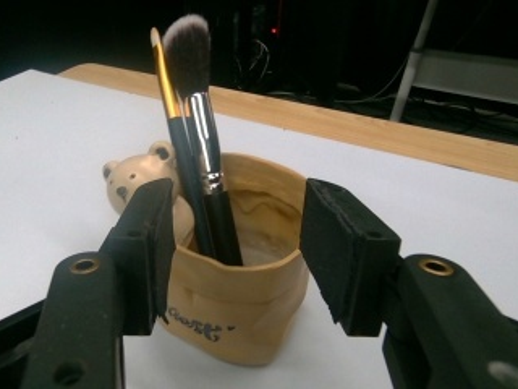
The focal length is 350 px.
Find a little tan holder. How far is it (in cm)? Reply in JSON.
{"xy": [233, 303], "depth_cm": 13.1}
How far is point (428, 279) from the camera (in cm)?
6.3
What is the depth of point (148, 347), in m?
0.180
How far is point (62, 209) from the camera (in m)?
0.270
